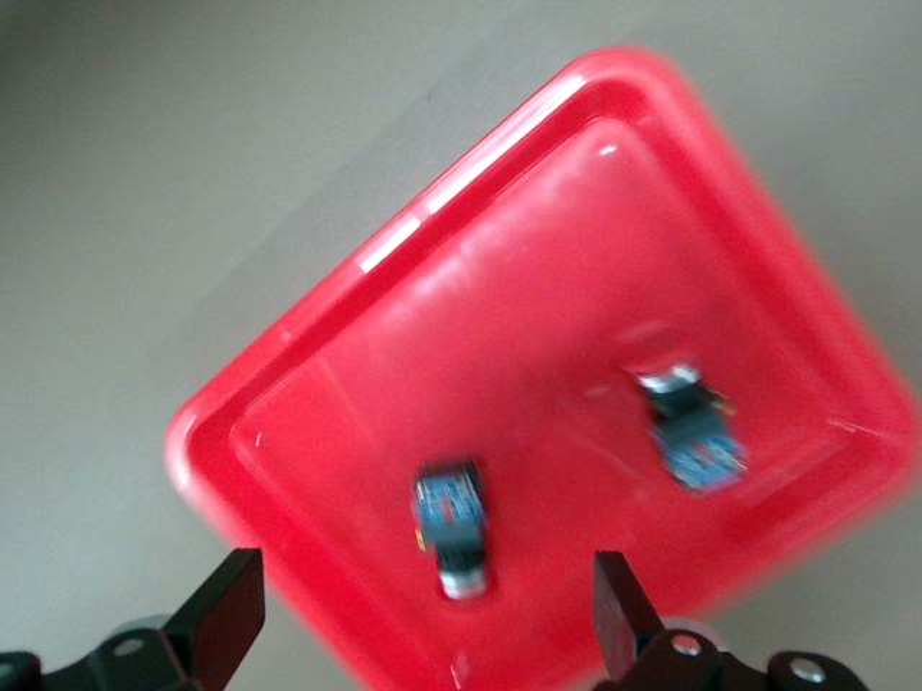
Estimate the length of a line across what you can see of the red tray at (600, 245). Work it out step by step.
Physical size ≈ 33.2 cm
Edge pixels: (292, 606), (793, 234)
Size in pixels = √((793 - 292)² + (606 - 234)²) = 624 px
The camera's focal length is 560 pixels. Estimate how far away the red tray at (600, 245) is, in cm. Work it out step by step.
Depth = focal length · physical size / size in pixels = 560 · 33.2 / 624 = 29.8 cm
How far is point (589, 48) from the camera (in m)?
0.277
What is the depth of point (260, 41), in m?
0.289
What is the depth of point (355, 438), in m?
0.328
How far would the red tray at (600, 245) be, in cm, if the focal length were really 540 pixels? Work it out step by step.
Depth = focal length · physical size / size in pixels = 540 · 33.2 / 624 = 28.7 cm
